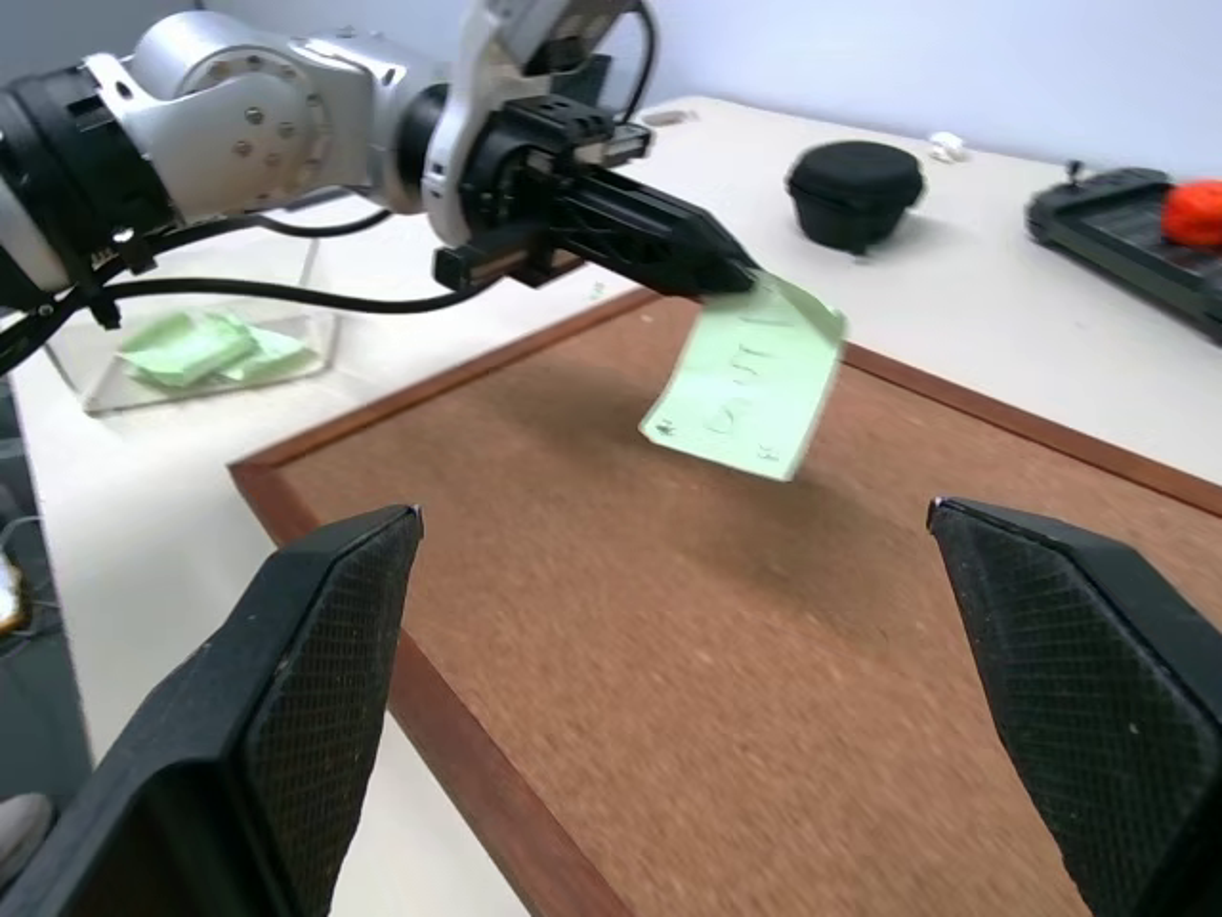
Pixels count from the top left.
**Question:** How much is the width of the green note located at x=745, y=396?
**Answer:** 5.3 cm

**Question:** Can you tell how far the green note located at x=745, y=396 is from the camera?
**Answer:** 24.9 cm

